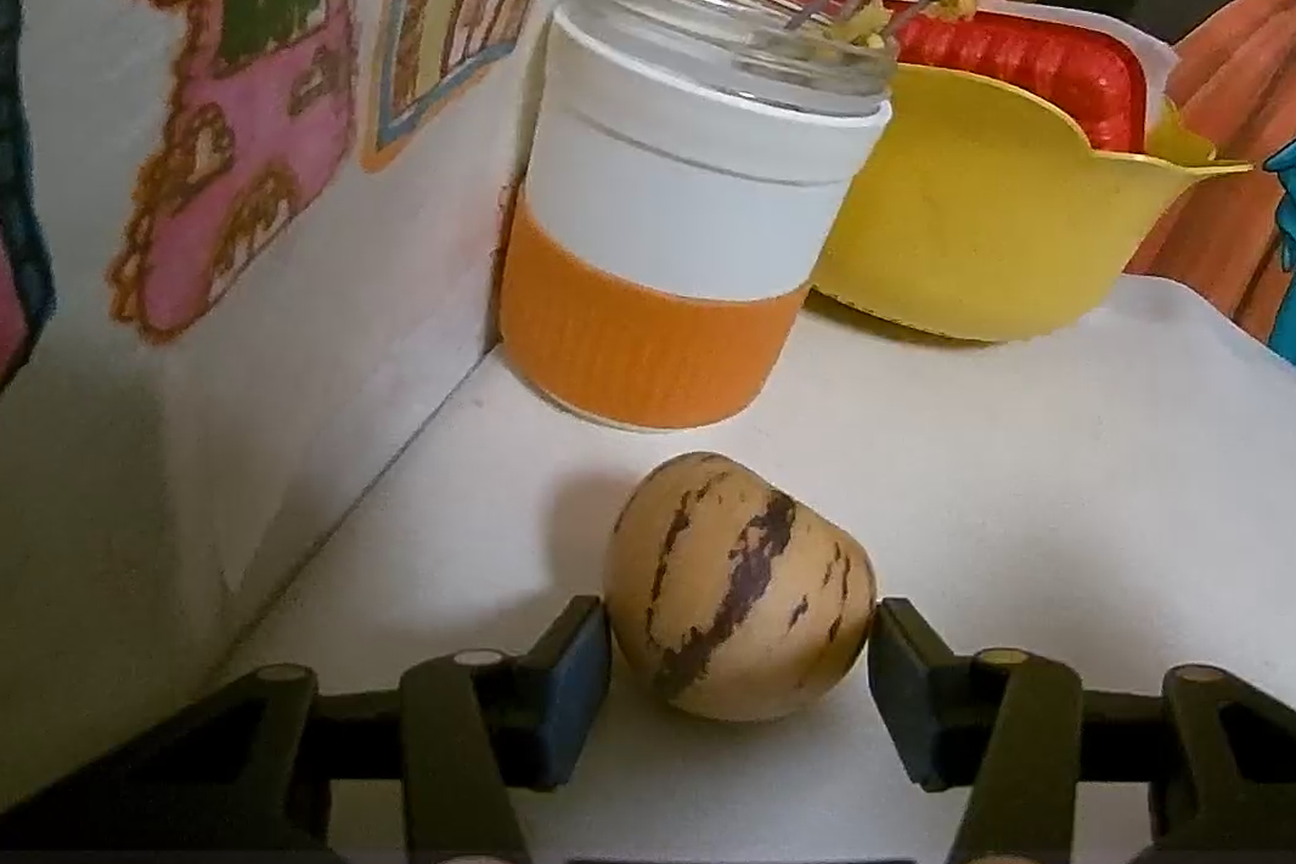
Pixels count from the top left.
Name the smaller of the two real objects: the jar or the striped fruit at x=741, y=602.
The striped fruit
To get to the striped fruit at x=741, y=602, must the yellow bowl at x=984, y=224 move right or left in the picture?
Left
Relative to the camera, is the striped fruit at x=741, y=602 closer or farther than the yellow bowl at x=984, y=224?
Closer
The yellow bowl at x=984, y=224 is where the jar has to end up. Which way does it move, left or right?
Right
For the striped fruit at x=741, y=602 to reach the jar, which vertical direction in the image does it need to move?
Up
